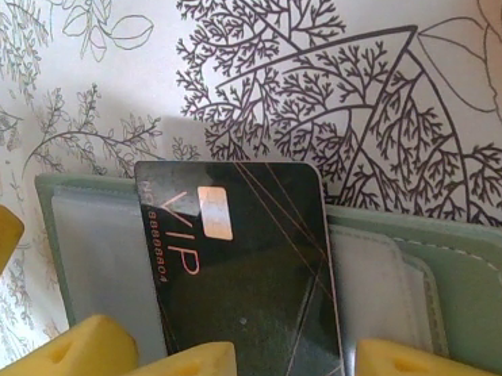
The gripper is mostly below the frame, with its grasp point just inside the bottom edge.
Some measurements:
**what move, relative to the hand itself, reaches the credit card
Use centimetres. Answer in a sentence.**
It needs 1.2cm to the left, 1.4cm up and 1.9cm forward.

